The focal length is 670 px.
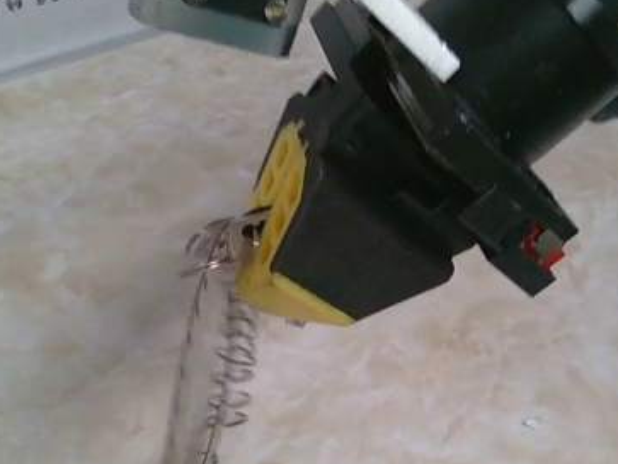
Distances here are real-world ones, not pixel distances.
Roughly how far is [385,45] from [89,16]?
527 mm

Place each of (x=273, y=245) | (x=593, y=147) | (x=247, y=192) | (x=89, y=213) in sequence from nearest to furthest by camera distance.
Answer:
(x=273, y=245), (x=89, y=213), (x=247, y=192), (x=593, y=147)

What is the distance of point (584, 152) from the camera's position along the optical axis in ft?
1.907

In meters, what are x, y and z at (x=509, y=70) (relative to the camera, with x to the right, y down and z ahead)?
(0.051, -0.041, 0.175)

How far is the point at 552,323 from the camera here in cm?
43.3

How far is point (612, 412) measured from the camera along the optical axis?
0.385m

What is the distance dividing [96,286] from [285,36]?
300mm

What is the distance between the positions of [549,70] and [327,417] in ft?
0.805

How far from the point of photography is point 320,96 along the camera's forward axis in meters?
0.208

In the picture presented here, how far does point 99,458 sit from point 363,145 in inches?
9.48

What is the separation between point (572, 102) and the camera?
0.179 metres

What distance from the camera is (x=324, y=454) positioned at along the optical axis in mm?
350

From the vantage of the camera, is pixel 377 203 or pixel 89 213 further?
pixel 89 213

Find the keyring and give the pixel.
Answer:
(200, 425)

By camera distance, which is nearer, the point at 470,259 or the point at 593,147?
the point at 470,259

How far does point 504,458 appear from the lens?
358mm

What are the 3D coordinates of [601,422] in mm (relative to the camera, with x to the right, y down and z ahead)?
(170, 111, 380)

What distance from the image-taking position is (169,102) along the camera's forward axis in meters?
0.576
